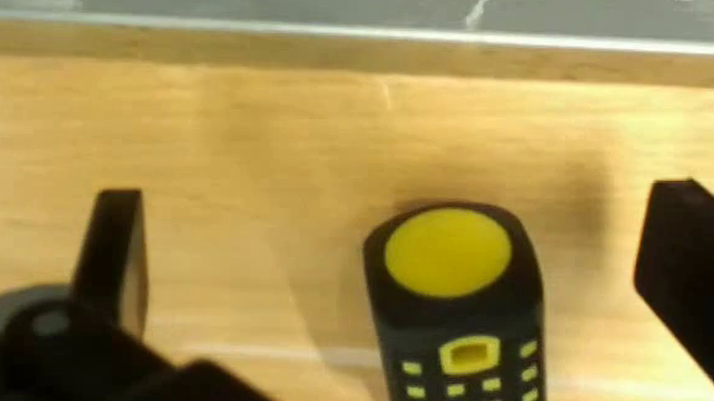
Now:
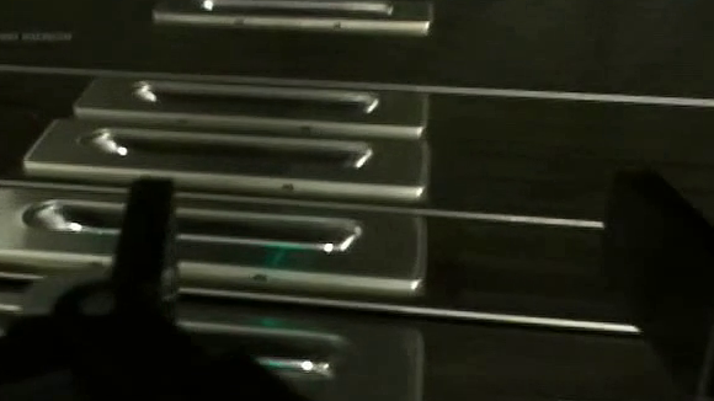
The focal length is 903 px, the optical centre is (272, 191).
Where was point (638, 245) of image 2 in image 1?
on the gripper
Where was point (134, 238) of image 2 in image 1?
on the gripper
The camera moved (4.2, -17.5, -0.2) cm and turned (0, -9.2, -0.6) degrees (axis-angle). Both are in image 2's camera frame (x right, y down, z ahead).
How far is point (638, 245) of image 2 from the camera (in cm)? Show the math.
In image 1: it moves with the camera, so can't triangulate
Depth ~ 16.1 cm
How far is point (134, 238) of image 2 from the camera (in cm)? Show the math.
In image 1: it moves with the camera, so can't triangulate
Depth ~ 13.8 cm
